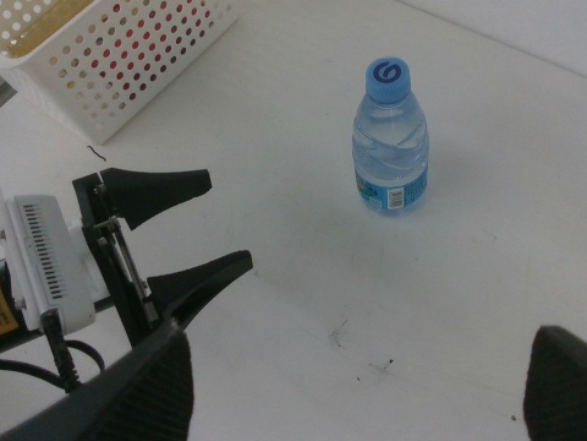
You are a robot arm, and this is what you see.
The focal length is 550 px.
Input: Could you estimate the x, y, z coordinates of the bottle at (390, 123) relative to the camera? I'd like them in centimeters, and the axes are x right, y down, z forward.
Output: (5.3, -7.6, 41.6)
